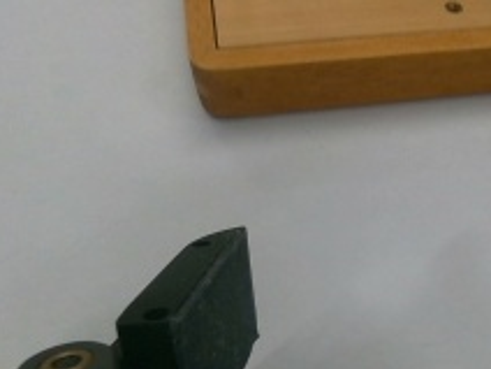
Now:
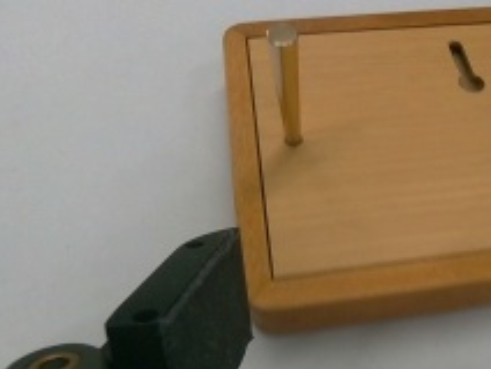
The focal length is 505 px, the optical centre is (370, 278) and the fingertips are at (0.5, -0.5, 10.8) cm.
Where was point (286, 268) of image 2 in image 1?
[229, 41]
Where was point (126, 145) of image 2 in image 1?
out of view
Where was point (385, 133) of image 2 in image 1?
out of view
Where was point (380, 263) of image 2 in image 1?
[318, 39]
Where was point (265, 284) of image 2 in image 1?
[210, 51]
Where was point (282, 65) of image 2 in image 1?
out of view
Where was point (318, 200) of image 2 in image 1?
out of view
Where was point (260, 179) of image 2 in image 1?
out of view
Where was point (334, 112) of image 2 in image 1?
out of view
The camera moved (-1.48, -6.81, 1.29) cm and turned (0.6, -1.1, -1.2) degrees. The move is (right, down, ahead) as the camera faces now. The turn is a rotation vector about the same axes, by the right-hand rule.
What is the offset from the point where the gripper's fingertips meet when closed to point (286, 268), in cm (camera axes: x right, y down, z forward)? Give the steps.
Match in image 1: (229, 41)
Lens distortion: small
Corrected for the turn = (229, 41) rotated by (-0.6, 1.1, 1.2) degrees = (245, 46)
Parallax in y = 46 - 268 = -222 px
Pixels from centre = 46 - 278 = -232 px
Depth = (focal length · move down - pixels from centre · move ahead) / parallax = (505 · (-6.81) - (-232) · 1.29) / (-222) = (-3439.05 - (-299.28)) / (-222) = -3139.77 / (-222) = 14.1 cm
Right of the camera = (x - centre x) · depth / focal length = (286 - 370) · 14.1 / 505 = -2.3 cm
Down from the camera = (y - centre y) · depth / focal length = (268 - 278) · 14.1 / 505 = -0.3 cm
Offset = (right, down, depth) - fingertips = (-2.3, -0.3, 14.1) - (0.5, -0.5, 10.8) = (-2.8, 0.2, 3.3) cm
Between the fingers? no
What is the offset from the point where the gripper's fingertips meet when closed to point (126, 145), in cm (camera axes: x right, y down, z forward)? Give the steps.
Match in image 1: out of view, so can't triangulate
Estimated depth ≈ 18.3 cm
Right of the camera = (x - centre x) · depth / focal length = (126 - 370) · 18.3 / 505 = -8.8 cm
Down from the camera = (y - centre y) · depth / focal length = (145 - 278) · 18.3 / 505 = -4.8 cm
Offset = (right, down, depth) - fingertips = (-8.8, -4.8, 18.3) - (0.5, -0.5, 10.8) = (-9.3, -4.3, 7.5) cm
Between the fingers? no
